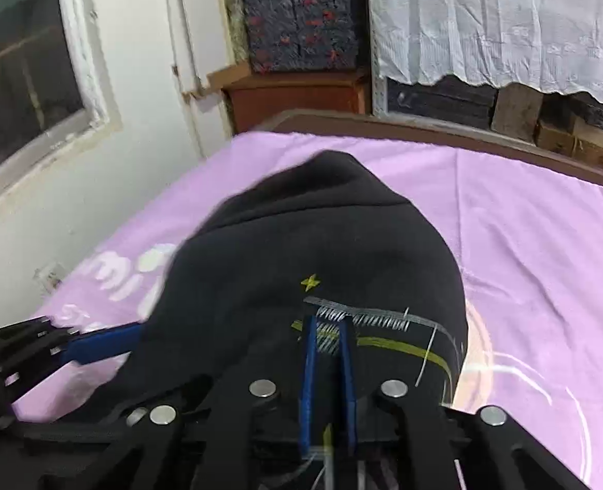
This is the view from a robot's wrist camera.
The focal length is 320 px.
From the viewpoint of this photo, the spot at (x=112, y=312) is 9.7 inches away.
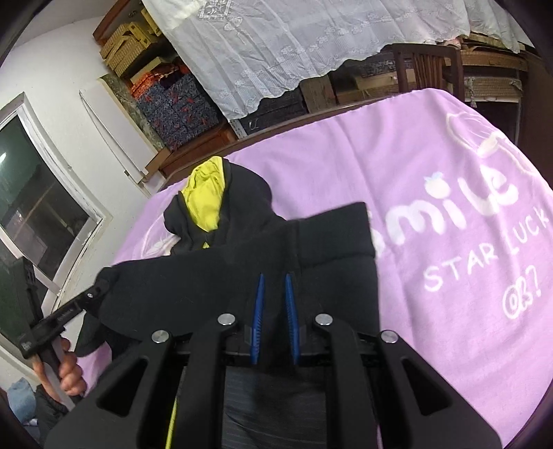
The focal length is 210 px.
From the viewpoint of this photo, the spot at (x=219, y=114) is 45.3 inches away.
